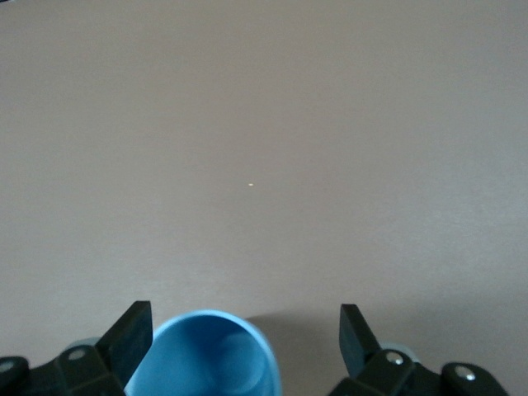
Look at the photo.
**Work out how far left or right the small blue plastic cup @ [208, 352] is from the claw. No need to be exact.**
Left by 3 centimetres

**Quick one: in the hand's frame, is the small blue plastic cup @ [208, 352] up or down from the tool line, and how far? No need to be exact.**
Down by 6 centimetres

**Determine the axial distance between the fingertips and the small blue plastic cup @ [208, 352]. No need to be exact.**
8 centimetres

